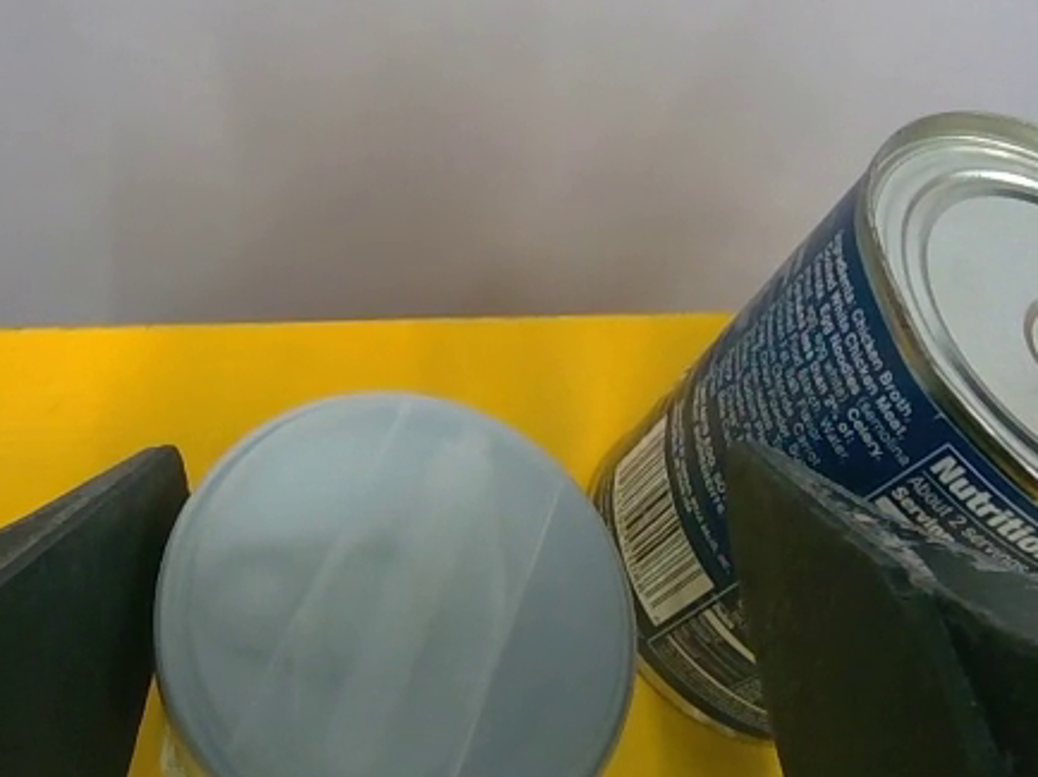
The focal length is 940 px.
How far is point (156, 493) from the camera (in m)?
0.13
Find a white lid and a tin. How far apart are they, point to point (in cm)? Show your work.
White lid: pixel (395, 606), depth ≈ 11.4 cm
Tin: pixel (981, 347), depth ≈ 13.2 cm
Gap across the image ≈ 8.8 cm
Depth gap = 13.2 − 11.4 = 1.8 cm
Straight-line distance = √(gap across the image² + depth gap²) = √(8.8² + 1.8²) = 9.0 cm
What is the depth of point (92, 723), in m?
0.11
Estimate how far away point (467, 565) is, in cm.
12.0
